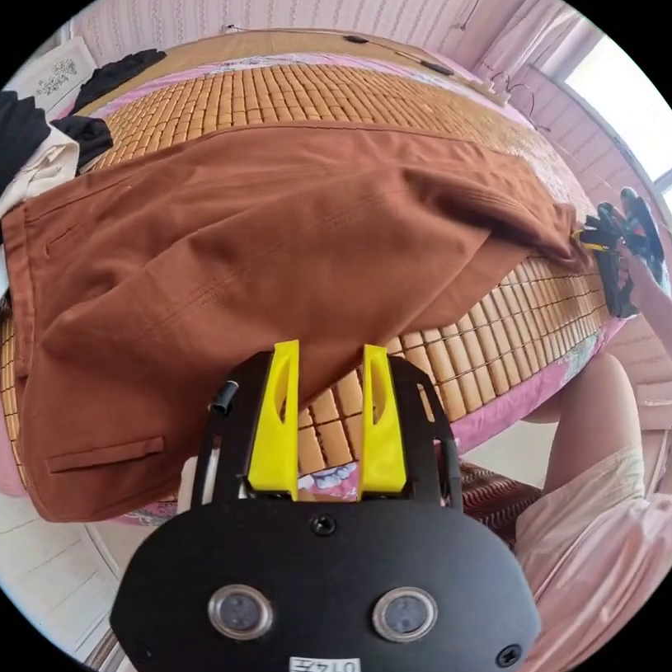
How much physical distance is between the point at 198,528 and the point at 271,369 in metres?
0.068

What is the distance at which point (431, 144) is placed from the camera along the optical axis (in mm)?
279

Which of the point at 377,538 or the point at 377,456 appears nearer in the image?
the point at 377,538

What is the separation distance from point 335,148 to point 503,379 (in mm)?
329

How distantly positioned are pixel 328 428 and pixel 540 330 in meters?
0.288

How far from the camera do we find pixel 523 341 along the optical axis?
0.219m

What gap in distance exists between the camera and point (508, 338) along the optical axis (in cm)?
21.6

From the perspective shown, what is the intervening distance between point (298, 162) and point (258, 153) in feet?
0.172

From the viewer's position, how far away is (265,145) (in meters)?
0.219

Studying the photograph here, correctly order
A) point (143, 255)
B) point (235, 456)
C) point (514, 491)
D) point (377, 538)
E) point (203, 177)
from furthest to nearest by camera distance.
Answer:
point (514, 491), point (203, 177), point (143, 255), point (235, 456), point (377, 538)

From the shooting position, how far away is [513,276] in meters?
0.238

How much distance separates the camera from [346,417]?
0.173 meters

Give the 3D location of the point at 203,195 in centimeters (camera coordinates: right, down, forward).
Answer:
(-12.6, -13.5, 17.7)

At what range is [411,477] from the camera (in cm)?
6.0

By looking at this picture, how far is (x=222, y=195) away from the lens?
0.593ft

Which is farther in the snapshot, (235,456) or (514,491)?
(514,491)

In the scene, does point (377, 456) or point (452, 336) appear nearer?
point (377, 456)

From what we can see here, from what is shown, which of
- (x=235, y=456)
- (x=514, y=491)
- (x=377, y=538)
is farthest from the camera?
(x=514, y=491)

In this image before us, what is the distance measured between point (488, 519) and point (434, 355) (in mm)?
337

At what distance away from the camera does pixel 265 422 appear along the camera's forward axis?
76mm

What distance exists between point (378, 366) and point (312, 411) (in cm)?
8.7

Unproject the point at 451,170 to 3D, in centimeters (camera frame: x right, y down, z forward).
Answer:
(17.0, -24.5, 26.7)

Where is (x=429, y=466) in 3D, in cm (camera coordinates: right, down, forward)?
(3.0, 4.1, 6.3)
